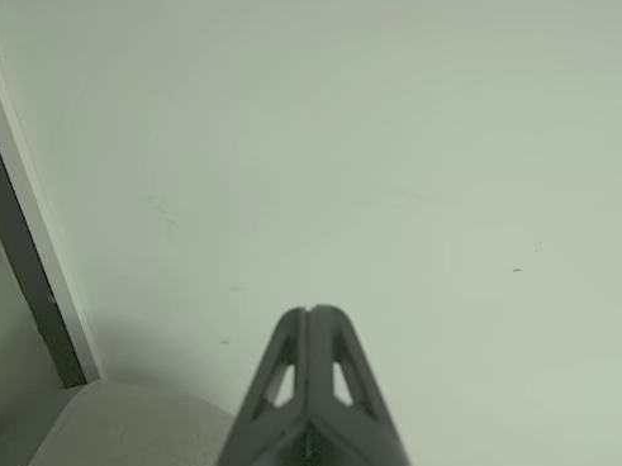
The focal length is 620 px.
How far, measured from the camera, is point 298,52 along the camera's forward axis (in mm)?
486

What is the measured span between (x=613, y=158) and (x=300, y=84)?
249 millimetres

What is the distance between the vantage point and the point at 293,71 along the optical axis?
1.624 ft

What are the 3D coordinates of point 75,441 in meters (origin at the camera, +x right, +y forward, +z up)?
(-0.214, 0.548, -0.190)

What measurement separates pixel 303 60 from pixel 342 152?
0.08m

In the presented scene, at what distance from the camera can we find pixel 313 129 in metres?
0.52

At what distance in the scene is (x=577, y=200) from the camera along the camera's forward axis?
0.50 meters

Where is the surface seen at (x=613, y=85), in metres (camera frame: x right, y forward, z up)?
(0.219, 0.458, 0.107)

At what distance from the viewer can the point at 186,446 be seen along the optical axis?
58.5 cm

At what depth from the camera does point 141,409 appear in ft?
1.92

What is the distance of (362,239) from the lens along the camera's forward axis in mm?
558

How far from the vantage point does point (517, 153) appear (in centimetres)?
49.5

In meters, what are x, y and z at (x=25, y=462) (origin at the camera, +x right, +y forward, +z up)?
(-0.252, 0.529, -0.203)

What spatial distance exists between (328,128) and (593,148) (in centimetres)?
20.5

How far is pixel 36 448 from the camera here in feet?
1.77
